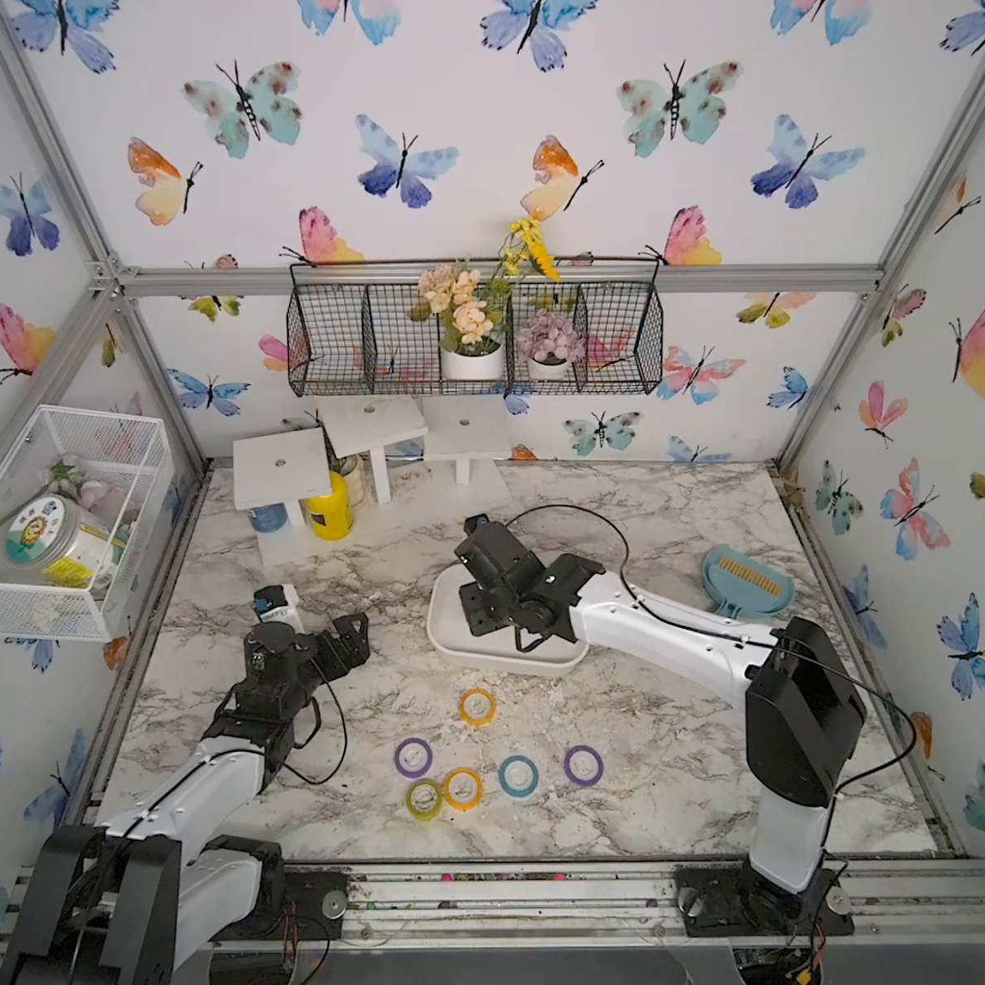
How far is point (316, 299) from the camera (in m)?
0.957
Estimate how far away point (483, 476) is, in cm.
120.1
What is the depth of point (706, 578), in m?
1.044
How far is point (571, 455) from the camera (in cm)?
126.4
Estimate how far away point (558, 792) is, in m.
0.843
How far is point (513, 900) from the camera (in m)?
0.766
